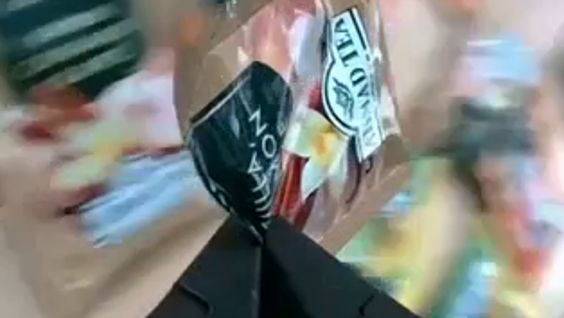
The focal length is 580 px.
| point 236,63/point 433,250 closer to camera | point 236,63 |
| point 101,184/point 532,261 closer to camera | point 101,184 |
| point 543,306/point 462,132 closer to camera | point 462,132 |
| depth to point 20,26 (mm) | 132 |
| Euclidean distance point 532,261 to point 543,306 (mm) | 30 |
